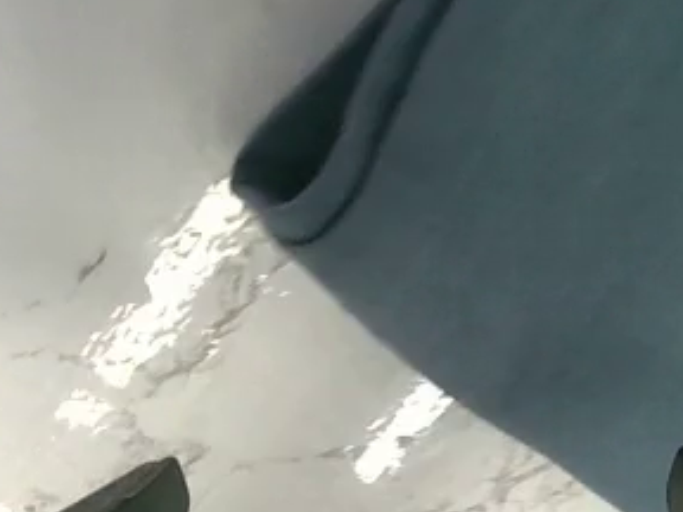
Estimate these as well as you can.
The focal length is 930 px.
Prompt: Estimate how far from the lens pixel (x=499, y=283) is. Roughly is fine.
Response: roughly 19 cm

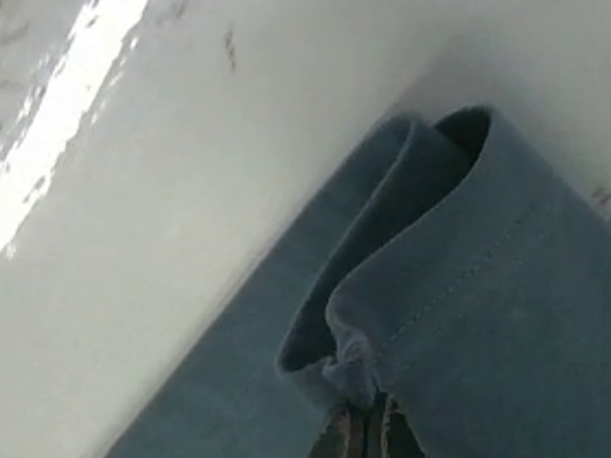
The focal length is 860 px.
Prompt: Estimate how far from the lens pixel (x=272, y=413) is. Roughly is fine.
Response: roughly 22 cm

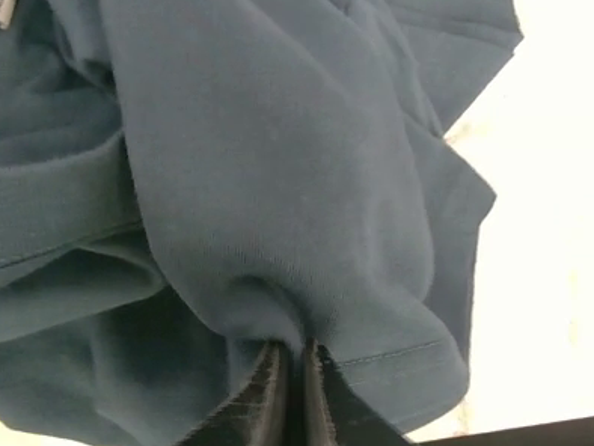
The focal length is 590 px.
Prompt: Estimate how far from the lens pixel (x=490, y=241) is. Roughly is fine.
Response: roughly 30 cm

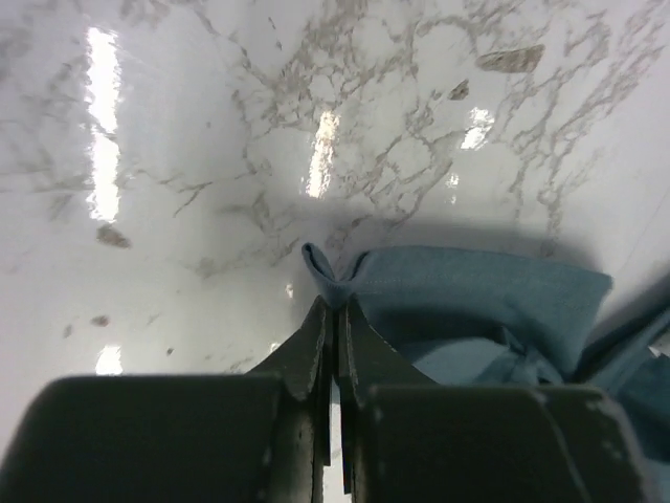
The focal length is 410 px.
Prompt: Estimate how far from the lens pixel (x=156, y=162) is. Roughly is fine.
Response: roughly 13 cm

